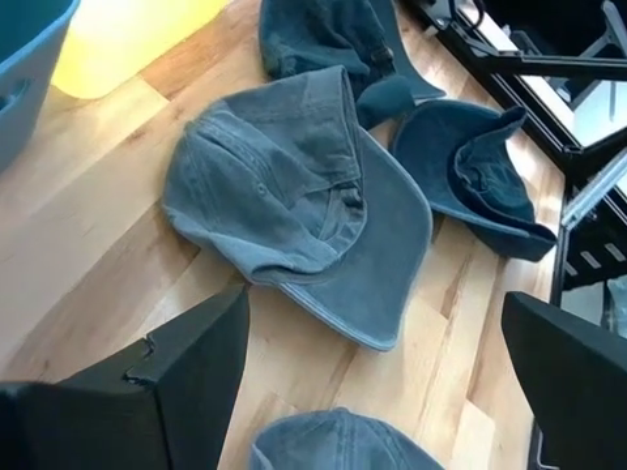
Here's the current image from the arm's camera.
up/down in my cam frame to face the teal bin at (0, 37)
up
Lateral offset, tool tip to the blue denim hat at (333, 439)?
left: 2.6 centimeters
Horizontal alignment with the teal bin requires moving which way, left or right?
left
How much does the wrist need to advance for the fingertips to be even with the blue denim hat at (333, 439)?
13.1 centimeters
Distance from the jaw tips to the teal bin along the approach axis?
17.1 centimeters
